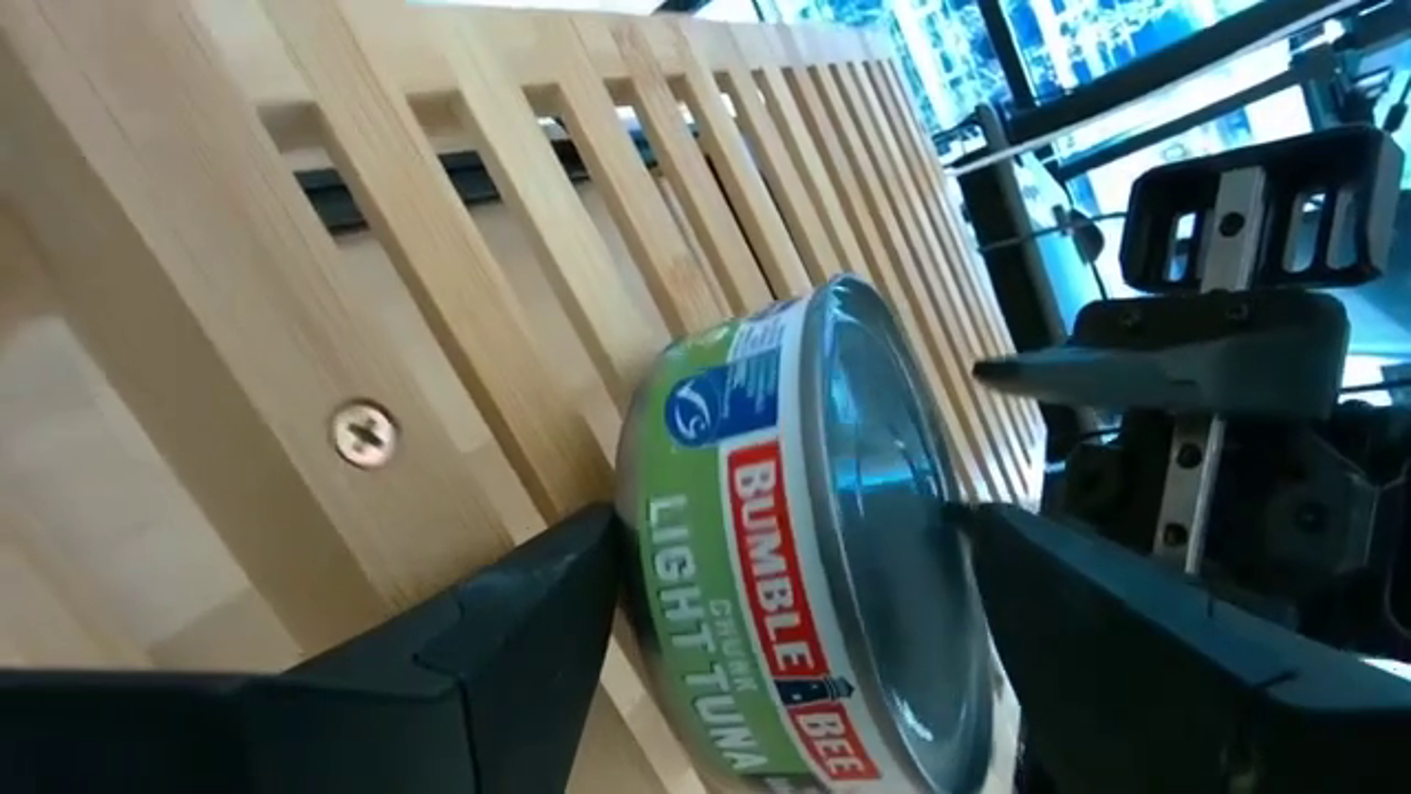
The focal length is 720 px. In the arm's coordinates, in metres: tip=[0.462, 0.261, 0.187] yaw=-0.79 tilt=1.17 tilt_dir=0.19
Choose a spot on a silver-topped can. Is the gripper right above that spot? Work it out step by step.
Silver-topped can: pixel (805, 603)
Going straight down, the gripper lands at: (777, 528)
Error right in the picture ≈ -0.013 m, ignoring height (the point only appears right of the landing spot because of the viewpoint)
Error up in the picture ≈ -0.016 m
Picture right, in the arm's axes = (cos(yaw), sin(yaw)) = (cos(-0.79), sin(-0.79)) = (0.704, -0.710)
Picture up, in the arm's axes = (-sin(yaw), cos(yaw)) = (0.710, 0.704)
Move = error right × picture right + error up × picture up = -0.013 × (0.704, -0.710) + (-0.016) × (0.710, 0.704) = (-0.021, -0.002) m
New position = tip + move = (0.462, 0.261) + (-0.021, -0.002) = (0.441, 0.259) m
Distance to move = √((-0.021)² + (-0.002)²) = 0.021 m
Lined up (within 0.02 m)? 0.021 ≥ 0.02, so no
